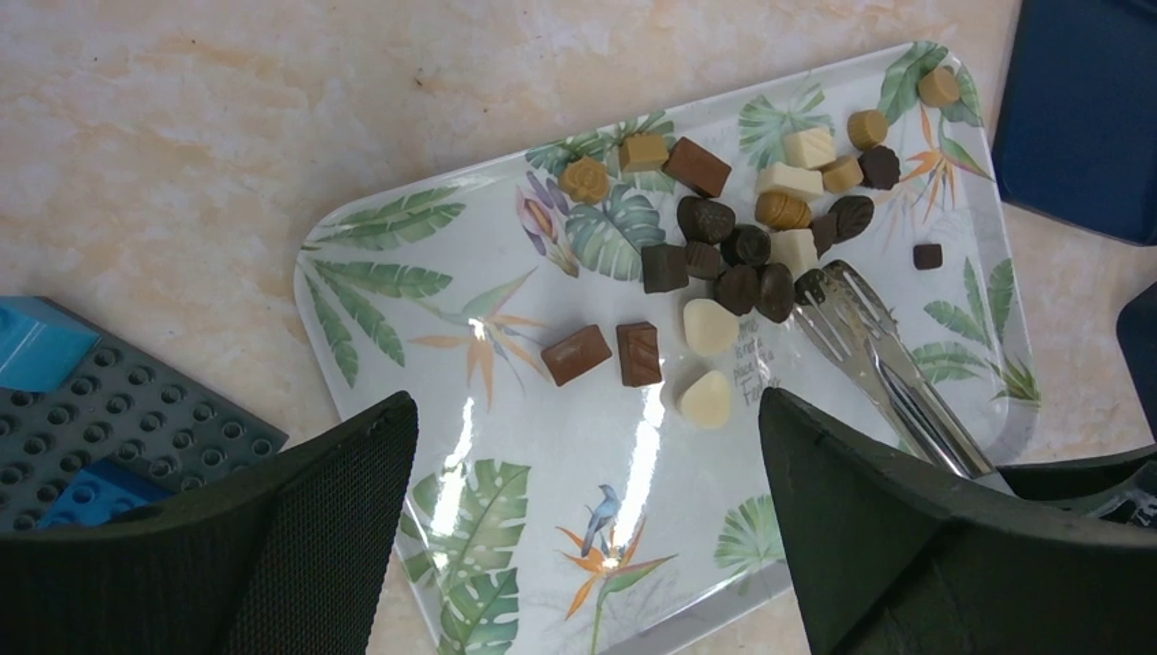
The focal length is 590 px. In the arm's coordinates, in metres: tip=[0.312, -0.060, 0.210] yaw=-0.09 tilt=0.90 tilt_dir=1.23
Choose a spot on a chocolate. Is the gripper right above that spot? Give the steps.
Chocolate: pixel (580, 351)
Going straight down, the gripper lands at: (489, 360)
Gap right in the picture ≈ 0.047 m
Gap up in the picture ≈ 0.006 m
Picture right, in the arm's axes = (cos(yaw), sin(yaw)) = (cos(-0.09), sin(-0.09)) = (0.996, -0.090)
Picture up, in the arm's axes = (-sin(yaw), cos(yaw)) = (0.090, 0.996)
Move = gap right * picture right + gap up * picture up = 0.047 * (0.996, -0.090) + 0.006 * (0.090, 0.996) = (0.047, 0.002) m
New position = tip + move = (0.312, -0.060) + (0.047, 0.002) = (0.359, -0.058) m
Length of the move = sqrt(0.047^2 + 0.002^2) = 0.047 m
Lined up (within 0.02 m)? 0.047 >= 0.02, so no
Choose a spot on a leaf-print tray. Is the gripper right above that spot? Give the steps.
Leaf-print tray: pixel (588, 539)
Going straight down, the gripper lands at: (489, 360)
Gap right in the picture ≈ 0.060 m
Gap up in the picture ≈ -0.107 m
Picture right, in the arm's axes = (cos(yaw), sin(yaw)) = (cos(-0.09), sin(-0.09)) = (0.996, -0.090)
Picture up, in the arm's axes = (-sin(yaw), cos(yaw)) = (0.090, 0.996)
Move = gap right * picture right + gap up * picture up = 0.060 * (0.996, -0.090) + (-0.107) * (0.090, 0.996) = (0.050, -0.112) m
New position = tip + move = (0.312, -0.060) + (0.050, -0.112) = (0.362, -0.172) m
Length of the move = sqrt(0.050^2 + (-0.112)^2) = 0.123 m
Lined up (within 0.02 m)? 0.123 >= 0.02, so no
